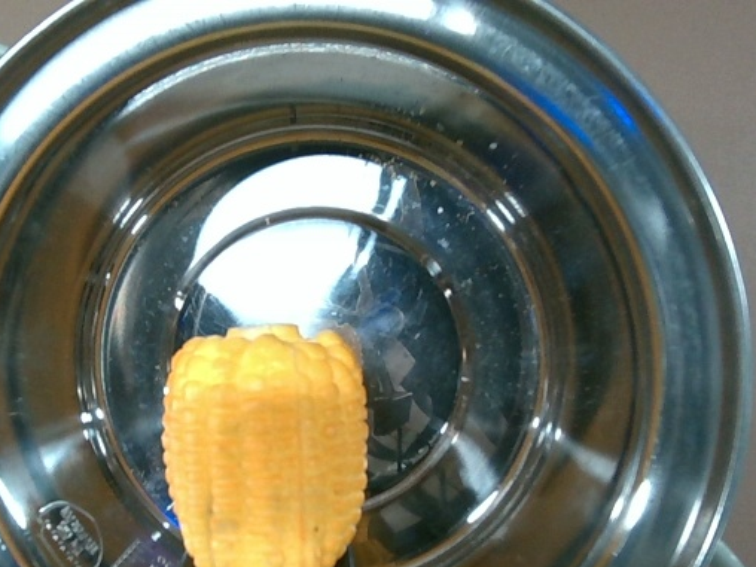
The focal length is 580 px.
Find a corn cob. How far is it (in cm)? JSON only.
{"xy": [264, 475], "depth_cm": 12.2}
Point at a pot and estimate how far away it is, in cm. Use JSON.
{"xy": [545, 371], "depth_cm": 22.3}
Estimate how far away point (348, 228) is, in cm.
24.0
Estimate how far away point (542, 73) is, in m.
0.15
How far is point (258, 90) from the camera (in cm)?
19.3
